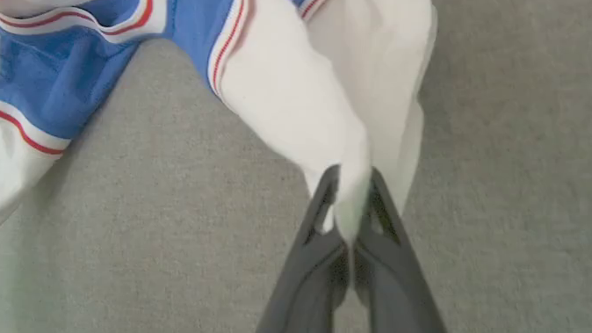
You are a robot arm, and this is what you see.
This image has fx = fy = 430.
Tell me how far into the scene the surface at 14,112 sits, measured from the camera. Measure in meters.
0.356 m
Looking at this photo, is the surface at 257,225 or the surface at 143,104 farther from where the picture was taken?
the surface at 143,104
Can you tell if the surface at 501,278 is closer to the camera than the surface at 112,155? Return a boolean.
true
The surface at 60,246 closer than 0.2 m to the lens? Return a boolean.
false
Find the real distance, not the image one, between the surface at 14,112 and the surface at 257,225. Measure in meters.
0.241 m
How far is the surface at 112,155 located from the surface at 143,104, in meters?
0.043 m
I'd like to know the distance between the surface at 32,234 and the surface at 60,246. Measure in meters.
0.048 m
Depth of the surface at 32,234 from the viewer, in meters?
0.373 m
